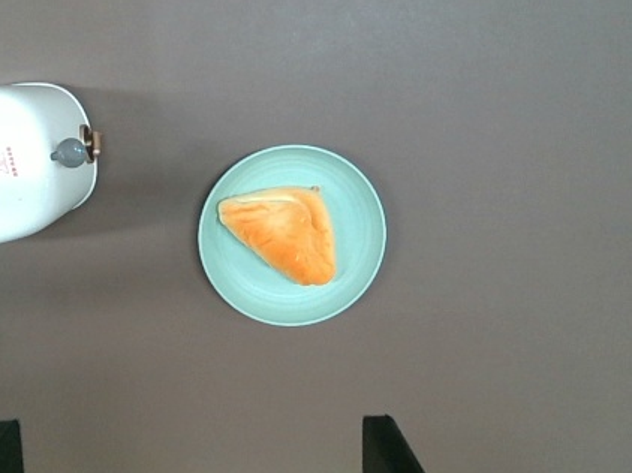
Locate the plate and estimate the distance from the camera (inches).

[265, 295], 25.3 in

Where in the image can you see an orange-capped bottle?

Not in this picture.

